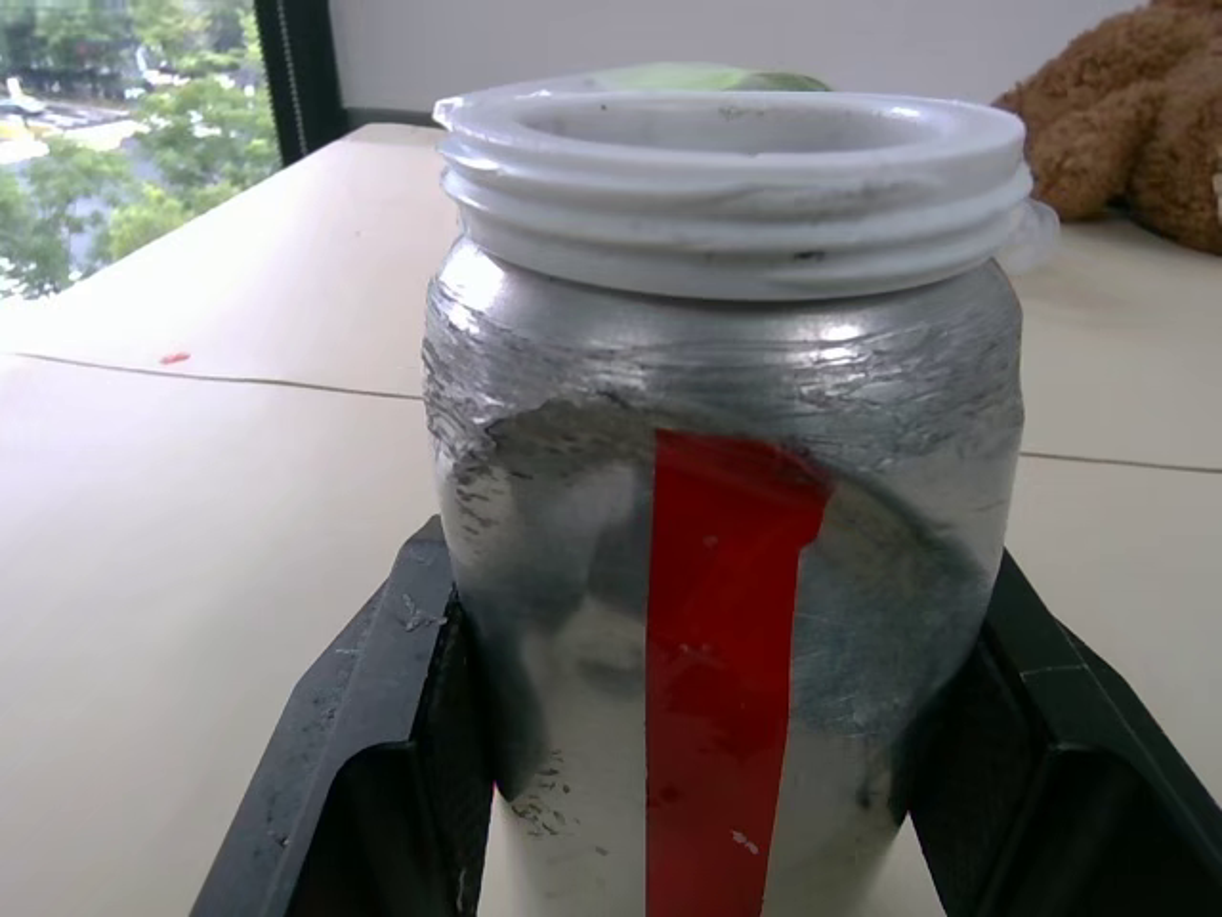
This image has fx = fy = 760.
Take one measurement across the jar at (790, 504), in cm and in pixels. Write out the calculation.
True size ≈ 4.7 cm
Edge pixels: (442, 504), (1007, 504)
Apparent size = 1007 - 442 = 565 px
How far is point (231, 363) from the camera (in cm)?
24.6
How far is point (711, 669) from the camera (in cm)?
5.8
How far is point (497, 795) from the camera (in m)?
0.078
